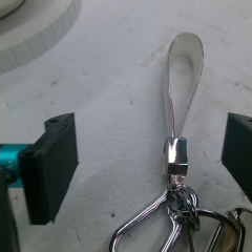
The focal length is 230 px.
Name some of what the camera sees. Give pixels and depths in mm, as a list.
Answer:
- key strap (183, 87): 140 mm

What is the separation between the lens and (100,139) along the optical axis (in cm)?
12.1

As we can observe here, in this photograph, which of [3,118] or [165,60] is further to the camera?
[165,60]

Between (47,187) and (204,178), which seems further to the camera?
(204,178)

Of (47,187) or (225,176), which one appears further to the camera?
(225,176)

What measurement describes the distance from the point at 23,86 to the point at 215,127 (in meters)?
0.115

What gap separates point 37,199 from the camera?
6.5 centimetres

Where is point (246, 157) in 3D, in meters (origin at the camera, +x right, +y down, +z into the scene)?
(0.043, 0.011, 0.080)

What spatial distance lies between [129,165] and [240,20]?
14.8 centimetres

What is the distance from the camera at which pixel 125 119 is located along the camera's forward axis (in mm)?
127

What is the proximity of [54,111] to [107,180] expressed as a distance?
0.050m

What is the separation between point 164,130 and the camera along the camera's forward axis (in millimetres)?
124

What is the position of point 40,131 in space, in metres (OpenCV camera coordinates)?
(-0.045, 0.003, 0.122)

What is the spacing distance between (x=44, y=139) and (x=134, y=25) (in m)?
0.128

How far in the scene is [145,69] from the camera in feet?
0.480

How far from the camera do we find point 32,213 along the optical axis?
0.066m

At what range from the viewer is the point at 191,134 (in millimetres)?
123

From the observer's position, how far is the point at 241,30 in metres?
0.169
